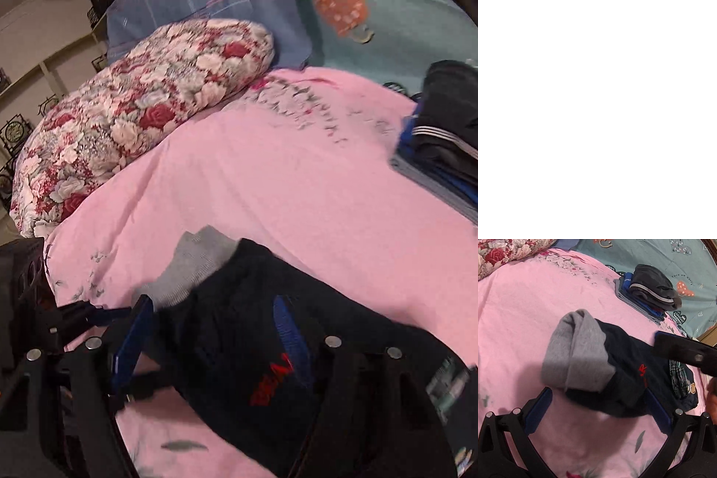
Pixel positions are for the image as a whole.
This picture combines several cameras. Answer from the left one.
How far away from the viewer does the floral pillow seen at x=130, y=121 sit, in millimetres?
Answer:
375 millimetres.
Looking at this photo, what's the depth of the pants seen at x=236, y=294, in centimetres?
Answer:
19.8 centimetres.
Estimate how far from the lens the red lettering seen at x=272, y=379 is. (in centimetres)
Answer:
15.0 centimetres.
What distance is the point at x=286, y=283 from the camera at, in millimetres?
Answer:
197 millimetres.
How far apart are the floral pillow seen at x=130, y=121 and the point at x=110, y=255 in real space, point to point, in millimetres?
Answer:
284 millimetres.
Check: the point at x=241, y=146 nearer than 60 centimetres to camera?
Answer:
Yes.
